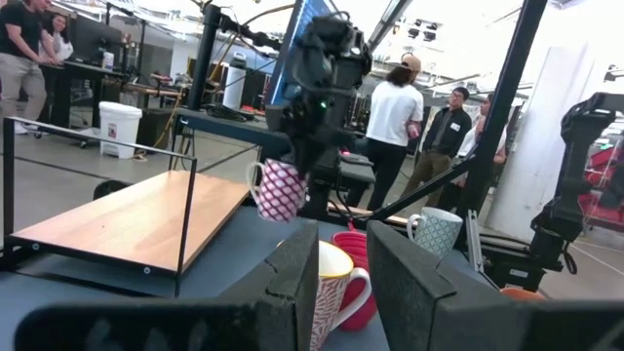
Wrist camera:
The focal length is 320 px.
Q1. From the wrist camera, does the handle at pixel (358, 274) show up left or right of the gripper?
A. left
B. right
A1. B

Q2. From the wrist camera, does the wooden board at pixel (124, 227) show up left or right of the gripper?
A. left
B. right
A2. A

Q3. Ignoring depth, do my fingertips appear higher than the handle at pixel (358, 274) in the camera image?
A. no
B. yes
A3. B

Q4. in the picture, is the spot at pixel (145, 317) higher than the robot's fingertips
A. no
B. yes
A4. A

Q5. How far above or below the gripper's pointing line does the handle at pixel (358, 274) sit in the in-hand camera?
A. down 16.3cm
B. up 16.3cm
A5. A

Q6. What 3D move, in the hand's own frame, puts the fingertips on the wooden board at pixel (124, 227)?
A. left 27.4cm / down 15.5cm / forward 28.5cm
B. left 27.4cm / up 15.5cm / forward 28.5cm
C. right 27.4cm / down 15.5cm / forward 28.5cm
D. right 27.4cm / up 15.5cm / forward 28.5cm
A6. A

